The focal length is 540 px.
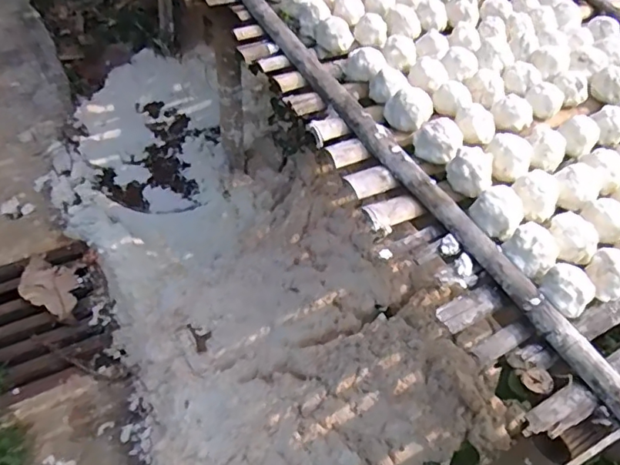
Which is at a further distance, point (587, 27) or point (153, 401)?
point (153, 401)

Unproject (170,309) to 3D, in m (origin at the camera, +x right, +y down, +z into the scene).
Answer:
(-0.360, 0.201, 1.428)

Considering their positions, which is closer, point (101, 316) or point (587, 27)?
point (587, 27)

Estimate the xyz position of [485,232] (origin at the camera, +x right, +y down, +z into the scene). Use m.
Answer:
(0.263, 0.001, 0.799)

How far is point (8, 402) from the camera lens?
1.381 meters

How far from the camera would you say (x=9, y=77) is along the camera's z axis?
2.012 m

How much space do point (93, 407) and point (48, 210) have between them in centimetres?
66.3

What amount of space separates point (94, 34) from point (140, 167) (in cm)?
75.8

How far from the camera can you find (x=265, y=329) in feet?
4.505

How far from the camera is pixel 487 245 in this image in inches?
30.36

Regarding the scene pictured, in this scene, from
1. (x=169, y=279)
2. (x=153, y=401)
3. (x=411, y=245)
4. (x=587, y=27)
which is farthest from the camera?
(x=169, y=279)

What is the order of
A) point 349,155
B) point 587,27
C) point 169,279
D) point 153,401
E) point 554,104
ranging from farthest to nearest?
1. point 169,279
2. point 153,401
3. point 587,27
4. point 554,104
5. point 349,155

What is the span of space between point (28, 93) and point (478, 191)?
1.783m

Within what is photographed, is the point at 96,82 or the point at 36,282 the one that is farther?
the point at 96,82

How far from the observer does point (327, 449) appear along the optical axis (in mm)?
1199

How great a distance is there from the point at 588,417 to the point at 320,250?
92.4cm

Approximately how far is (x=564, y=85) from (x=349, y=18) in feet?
1.464

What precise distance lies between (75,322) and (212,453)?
55.9cm

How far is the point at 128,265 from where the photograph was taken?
1609mm

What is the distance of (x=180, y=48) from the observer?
208.7cm

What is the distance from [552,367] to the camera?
68.8cm

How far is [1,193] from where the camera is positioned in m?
1.730

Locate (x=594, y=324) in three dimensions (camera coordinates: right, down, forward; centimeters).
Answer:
(39.3, 12.7, 72.9)
